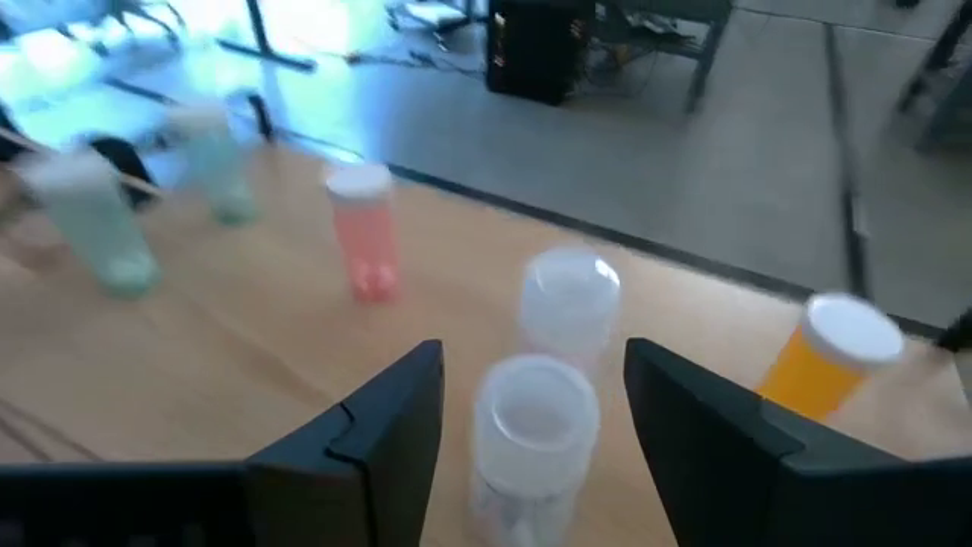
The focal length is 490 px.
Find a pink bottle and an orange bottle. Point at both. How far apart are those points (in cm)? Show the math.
Pink bottle: pixel (362, 228), depth ≈ 20.0 cm
Orange bottle: pixel (829, 357), depth ≈ 14.3 cm
Difference in the image plane ≈ 15.8 cm
Depth difference = 20.0 − 14.3 = 5.7 cm
Straight-line distance = √(difference in the image plane² + depth difference²) = √(15.8² + 5.7²) = 16.8 cm
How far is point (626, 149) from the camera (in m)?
2.43
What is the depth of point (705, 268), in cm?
180.4
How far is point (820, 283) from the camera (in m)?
1.78
